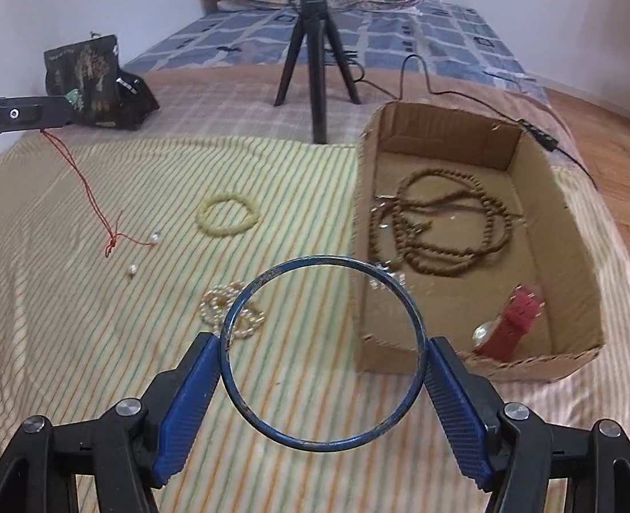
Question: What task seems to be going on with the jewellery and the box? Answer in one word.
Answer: Sorting

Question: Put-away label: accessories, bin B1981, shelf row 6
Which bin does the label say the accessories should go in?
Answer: The label says they should go in bin B1981.

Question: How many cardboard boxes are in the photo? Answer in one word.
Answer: One

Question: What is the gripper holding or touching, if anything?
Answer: The gripper is holding a thin blue ring that looks like a bangle.

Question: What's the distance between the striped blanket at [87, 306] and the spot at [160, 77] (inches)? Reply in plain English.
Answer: Going straight from the striped blanket at [87, 306] to the spot at [160, 77] covers 19.8 inches.

